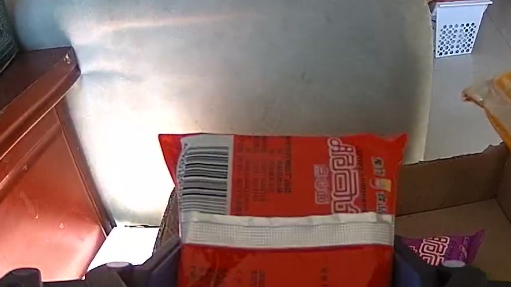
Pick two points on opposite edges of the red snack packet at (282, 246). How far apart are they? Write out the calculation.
Actual span ≈ 6.4 cm
Edges: (182, 246), (392, 246)
Span in pixels = 392 - 182 = 210 px
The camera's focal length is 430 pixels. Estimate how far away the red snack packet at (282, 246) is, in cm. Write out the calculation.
Distance from the camera = focal length × actual span / span in pixels = 430 × 6.4 / 210 = 13.1 cm
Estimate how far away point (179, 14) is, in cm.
29.8
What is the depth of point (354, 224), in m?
0.130
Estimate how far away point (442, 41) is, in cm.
135.9
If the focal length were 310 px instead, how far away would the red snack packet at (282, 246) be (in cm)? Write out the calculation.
Distance from the camera = focal length × actual span / span in pixels = 310 × 6.4 / 210 = 9.4 cm
